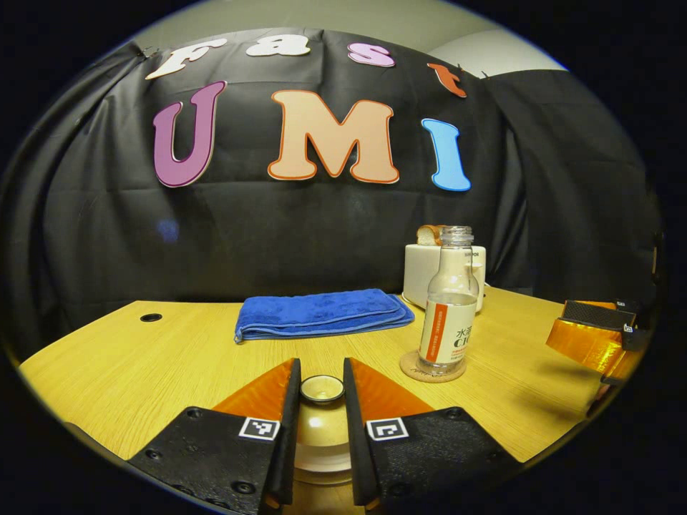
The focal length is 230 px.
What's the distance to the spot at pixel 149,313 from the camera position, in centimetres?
37.2 cm from the camera.

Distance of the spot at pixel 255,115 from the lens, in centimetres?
Maybe 44.4 cm.

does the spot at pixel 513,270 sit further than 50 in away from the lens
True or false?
False

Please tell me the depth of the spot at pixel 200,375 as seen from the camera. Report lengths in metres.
0.205 m or so.

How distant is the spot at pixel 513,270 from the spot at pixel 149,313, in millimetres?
Somewhere around 1072 mm.

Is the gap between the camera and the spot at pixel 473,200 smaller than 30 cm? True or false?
False

